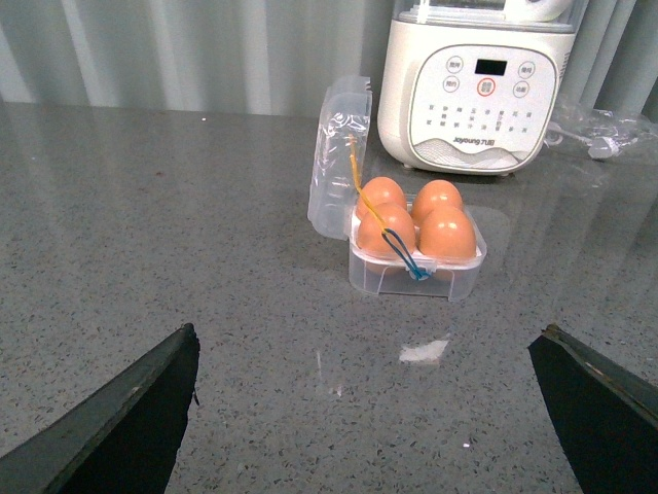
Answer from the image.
**Question:** Say whether the clasp near (396, 242) is left of the gripper.
(A) Yes
(B) No
**Answer:** B

**Question:** how far do the fingers have to go forward to get to the clasp near (396, 242)
(A) 17 centimetres
(B) 10 centimetres
(C) 48 centimetres
(D) 28 centimetres
**Answer:** A

